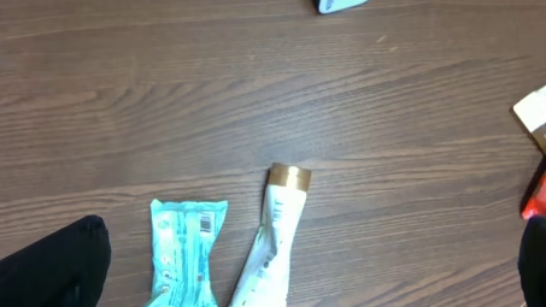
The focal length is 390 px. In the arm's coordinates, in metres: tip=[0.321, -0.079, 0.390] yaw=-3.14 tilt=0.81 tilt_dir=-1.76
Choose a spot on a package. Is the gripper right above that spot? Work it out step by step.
Package: pixel (187, 223)
Spot straight below the gripper: (240, 236)
Error right in the picture ≈ -0.061 m
Error up in the picture ≈ 0.013 m
Picture right, in the arm's axes = (cos(yaw), sin(yaw)) = (cos(-3.14), sin(-3.14)) = (-1.000, -0.002)
Picture up, in the arm's axes = (-sin(yaw), cos(yaw)) = (0.002, -1.000)
Move = error right × picture right + error up × picture up = -0.061 × (-1.000, -0.002) + 0.013 × (0.002, -1.000) = (0.061, -0.013) m
Goal = tip + move = (0.321, -0.079) + (0.061, -0.013) = (0.382, -0.092) m
Distance to move = √(0.061² + (-0.013)²) = 0.062 m
Lined up (within 0.02 m)? 0.062 ≥ 0.02, so no
